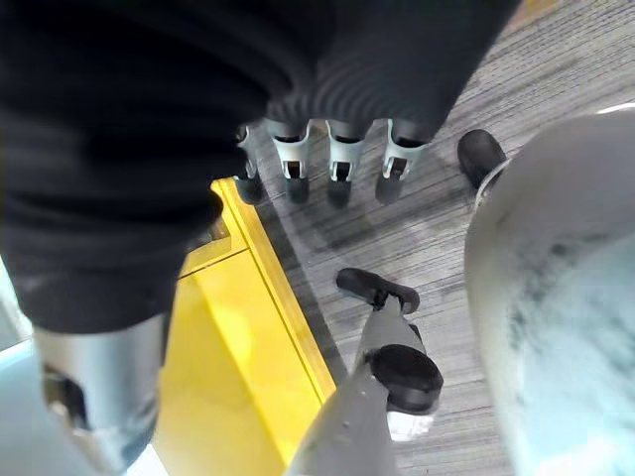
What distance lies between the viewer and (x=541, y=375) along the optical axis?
8.3 cm

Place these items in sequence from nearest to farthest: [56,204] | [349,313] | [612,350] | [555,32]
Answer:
1. [56,204]
2. [612,350]
3. [555,32]
4. [349,313]

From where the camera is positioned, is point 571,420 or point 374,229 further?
point 374,229

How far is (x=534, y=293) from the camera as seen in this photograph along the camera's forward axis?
8.5 centimetres

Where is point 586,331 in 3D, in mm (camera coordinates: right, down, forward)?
(67, 19, 75)

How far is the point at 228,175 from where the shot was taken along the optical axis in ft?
0.23

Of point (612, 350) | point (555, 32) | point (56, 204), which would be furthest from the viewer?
point (555, 32)

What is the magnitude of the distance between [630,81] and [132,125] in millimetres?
728

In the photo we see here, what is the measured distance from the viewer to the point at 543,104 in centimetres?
52.4

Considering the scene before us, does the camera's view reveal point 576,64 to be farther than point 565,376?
Yes

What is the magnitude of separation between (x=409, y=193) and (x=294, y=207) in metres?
0.24

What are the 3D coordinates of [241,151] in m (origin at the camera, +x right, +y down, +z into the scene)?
(-0.013, -0.022, 0.069)

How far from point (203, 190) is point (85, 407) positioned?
4.9cm

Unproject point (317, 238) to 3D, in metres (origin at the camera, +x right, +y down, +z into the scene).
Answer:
(0.034, -0.033, 0.687)

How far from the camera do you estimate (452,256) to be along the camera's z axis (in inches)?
23.86

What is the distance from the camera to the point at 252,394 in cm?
61.9

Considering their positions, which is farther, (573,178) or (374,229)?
(374,229)

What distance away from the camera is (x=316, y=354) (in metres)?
0.57

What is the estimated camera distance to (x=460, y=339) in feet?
2.11

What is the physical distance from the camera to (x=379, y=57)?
0.06m

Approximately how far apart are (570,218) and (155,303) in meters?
0.10

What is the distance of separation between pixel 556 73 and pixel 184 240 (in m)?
0.69

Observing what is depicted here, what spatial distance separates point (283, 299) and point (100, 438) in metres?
0.47
